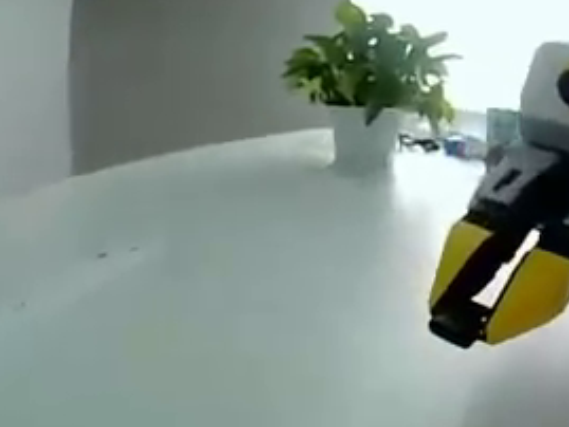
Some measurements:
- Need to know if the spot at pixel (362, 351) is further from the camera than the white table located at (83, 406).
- Yes
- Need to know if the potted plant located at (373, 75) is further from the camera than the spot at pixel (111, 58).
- No
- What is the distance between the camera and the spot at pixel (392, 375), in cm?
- 22.7 cm
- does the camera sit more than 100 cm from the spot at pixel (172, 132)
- Yes
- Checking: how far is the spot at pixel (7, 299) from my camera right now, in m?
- 0.329 m
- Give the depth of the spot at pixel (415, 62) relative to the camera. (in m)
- 0.812 m
